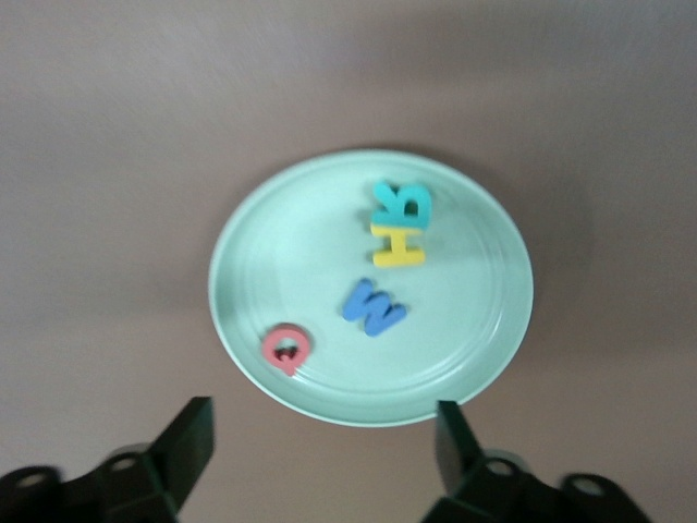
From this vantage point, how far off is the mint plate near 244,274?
27.0 centimeters
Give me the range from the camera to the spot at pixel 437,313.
28.5 centimeters
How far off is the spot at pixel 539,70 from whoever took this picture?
22.2 centimeters
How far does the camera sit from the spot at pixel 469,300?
27.7 centimeters
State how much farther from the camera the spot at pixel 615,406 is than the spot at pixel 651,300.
4.5 centimeters
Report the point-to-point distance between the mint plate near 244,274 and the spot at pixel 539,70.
20.6 centimeters
